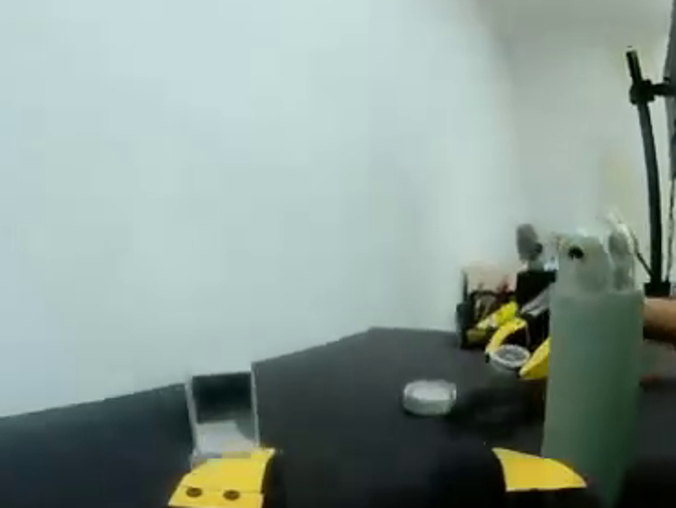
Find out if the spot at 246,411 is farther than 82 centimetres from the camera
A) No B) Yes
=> A
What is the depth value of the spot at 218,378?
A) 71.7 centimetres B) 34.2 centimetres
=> B
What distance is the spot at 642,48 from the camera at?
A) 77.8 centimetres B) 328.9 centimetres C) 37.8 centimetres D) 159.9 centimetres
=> D
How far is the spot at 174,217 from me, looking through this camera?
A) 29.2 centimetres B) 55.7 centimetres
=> B
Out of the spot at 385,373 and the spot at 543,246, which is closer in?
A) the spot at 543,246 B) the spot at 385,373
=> B
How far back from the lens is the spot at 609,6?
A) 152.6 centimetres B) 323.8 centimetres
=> A
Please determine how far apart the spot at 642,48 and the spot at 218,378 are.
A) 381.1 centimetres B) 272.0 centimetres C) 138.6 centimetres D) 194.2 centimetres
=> B
